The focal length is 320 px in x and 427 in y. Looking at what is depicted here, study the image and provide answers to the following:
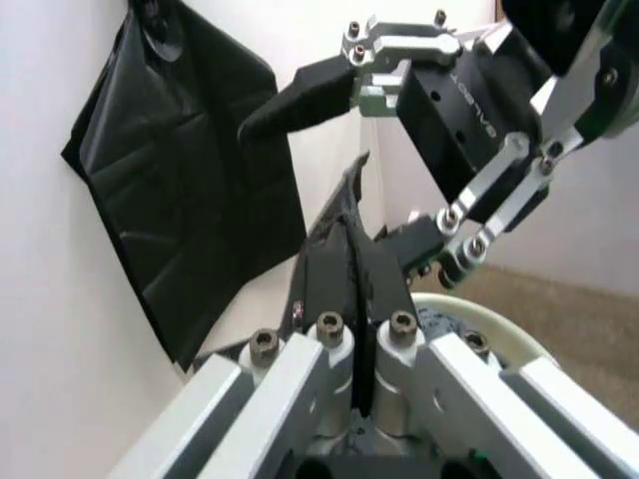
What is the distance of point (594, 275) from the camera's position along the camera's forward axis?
2.109 ft

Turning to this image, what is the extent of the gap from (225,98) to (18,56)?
226mm

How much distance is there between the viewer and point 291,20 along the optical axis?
1.973ft

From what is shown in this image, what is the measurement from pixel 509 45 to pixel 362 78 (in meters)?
0.080

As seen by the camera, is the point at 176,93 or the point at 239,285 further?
the point at 239,285

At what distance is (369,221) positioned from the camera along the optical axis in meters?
0.890

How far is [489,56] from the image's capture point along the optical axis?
6.72 inches

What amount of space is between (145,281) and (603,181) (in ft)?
2.477

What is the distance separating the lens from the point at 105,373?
42.7cm

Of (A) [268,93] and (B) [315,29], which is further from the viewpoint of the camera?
(B) [315,29]

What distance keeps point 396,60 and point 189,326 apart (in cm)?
40.7

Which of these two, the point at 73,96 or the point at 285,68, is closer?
the point at 73,96

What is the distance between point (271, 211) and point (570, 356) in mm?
566

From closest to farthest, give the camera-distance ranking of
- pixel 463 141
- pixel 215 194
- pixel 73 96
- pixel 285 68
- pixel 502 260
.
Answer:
pixel 463 141
pixel 73 96
pixel 215 194
pixel 285 68
pixel 502 260

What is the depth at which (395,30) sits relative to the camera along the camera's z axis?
6.78 inches

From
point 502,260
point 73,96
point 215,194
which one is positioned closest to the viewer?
point 73,96

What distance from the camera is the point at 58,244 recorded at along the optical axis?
1.232 feet

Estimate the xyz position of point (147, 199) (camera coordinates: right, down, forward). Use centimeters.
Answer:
(-21.8, -4.1, 40.9)

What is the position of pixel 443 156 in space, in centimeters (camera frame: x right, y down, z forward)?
(6.4, -3.3, 16.6)

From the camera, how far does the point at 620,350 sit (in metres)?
0.562

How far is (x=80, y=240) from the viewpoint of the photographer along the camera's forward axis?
392 millimetres

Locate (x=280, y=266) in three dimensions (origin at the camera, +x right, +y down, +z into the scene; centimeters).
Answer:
(-7.6, 3.7, 63.8)

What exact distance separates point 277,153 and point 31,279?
0.347 metres
